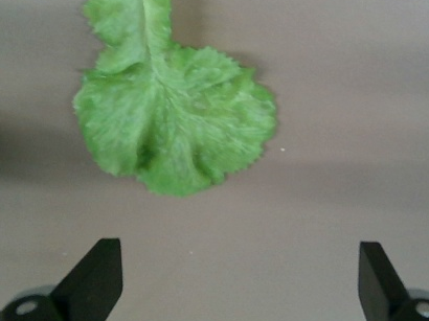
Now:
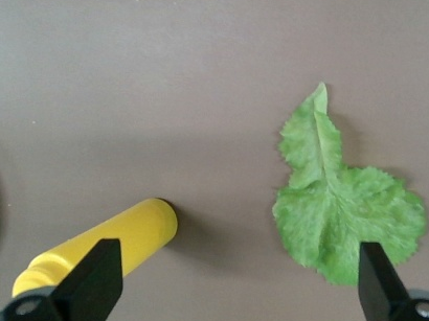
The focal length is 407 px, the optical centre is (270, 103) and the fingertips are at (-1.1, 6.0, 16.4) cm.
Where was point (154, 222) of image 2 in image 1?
out of view
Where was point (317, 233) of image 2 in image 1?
[135, 133]
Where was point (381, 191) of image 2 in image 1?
[223, 82]
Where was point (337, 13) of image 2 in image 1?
out of view
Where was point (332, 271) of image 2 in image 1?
[154, 179]
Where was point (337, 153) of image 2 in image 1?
[165, 26]
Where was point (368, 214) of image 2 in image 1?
[206, 111]
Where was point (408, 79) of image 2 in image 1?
out of view
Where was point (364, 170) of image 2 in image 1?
[200, 52]
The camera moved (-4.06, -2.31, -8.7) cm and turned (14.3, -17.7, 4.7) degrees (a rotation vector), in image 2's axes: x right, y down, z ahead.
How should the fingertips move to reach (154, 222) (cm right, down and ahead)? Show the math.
In image 1: out of view, so can't triangulate
Estimated depth ≈ 36.2 cm
Right of the camera = (x - centre x) · depth / focal length = (154 - 270) · 36.2 / 407 = -10.3 cm
Down from the camera = (y - centre y) · depth / focal length = (222 - 103) · 36.2 / 407 = 10.6 cm
Offset = (right, down, depth) - fingertips = (-10.3, 10.6, 36.2) - (-1.1, 6.0, 16.4) = (-9.2, 4.6, 19.8) cm
Between the fingers? no
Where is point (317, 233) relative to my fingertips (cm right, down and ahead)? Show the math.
In image 1: (135, 133)
Lens distortion: small
Without the rotation = (135, 133) rotated by (-14.3, 17.7, -4.7) degrees = (269, 242)
Parallax in x = 269 - 317 = -48 px
Pixels from centre = 269 - 270 = -1 px
Depth = (focal length · move right - pixels from centre · move ahead) / parallax = (407 · (-4.06) - (-1) · (-8.7)) / (-48) = (-1652.42 - 8.7) / (-48) = -1661.12 / (-48) = 34.6 cm
Right of the camera = (x - centre x) · depth / focal length = (317 - 270) · 34.6 / 407 = 4.0 cm
Down from the camera = (y - centre y) · depth / focal length = (233 - 103) · 34.6 / 407 = 11.1 cm
Offset = (right, down, depth) - fingertips = (4.0, 11.1, 34.6) - (-1.1, 6.0, 16.4) = (5.1, 5.1, 18.2) cm
Between the fingers? no
